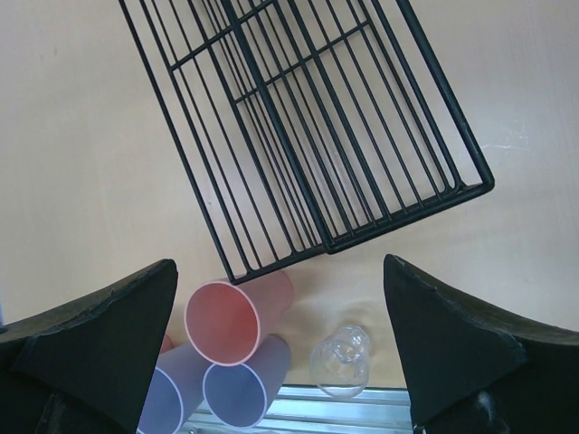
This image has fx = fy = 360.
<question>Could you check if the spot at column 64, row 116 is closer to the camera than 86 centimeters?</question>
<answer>Yes.</answer>
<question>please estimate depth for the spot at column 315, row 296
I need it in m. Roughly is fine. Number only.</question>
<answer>0.45</answer>
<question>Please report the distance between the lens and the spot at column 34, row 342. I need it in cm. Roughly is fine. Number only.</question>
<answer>7</answer>
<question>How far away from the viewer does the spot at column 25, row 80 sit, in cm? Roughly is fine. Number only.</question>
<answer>60</answer>
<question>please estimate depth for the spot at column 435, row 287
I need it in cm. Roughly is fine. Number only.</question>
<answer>10</answer>
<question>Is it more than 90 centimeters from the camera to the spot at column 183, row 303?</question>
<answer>No.</answer>
